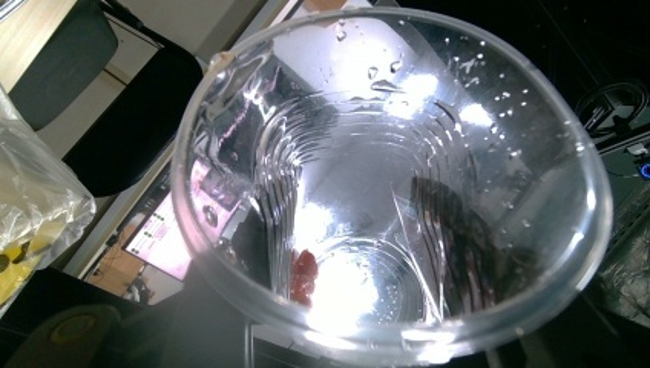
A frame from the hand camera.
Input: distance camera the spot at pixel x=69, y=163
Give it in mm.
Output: Approx. 804mm
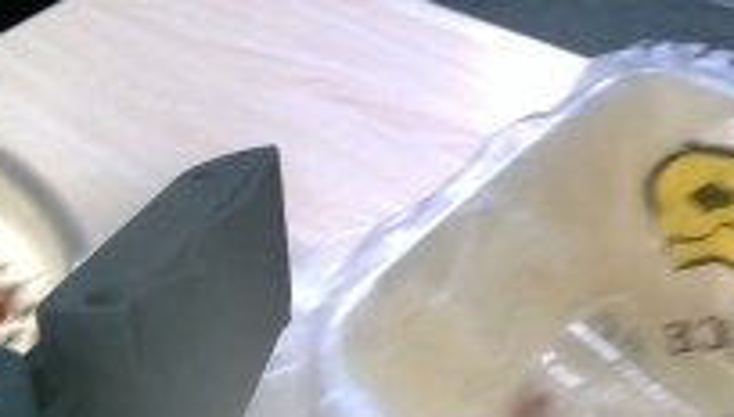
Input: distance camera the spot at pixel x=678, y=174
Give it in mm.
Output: Approx. 266mm
